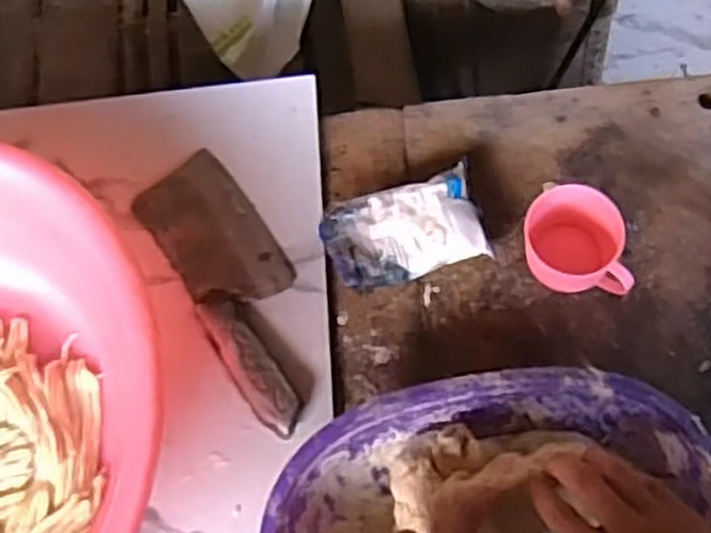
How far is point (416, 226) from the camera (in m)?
0.664
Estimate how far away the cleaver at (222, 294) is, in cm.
66.7
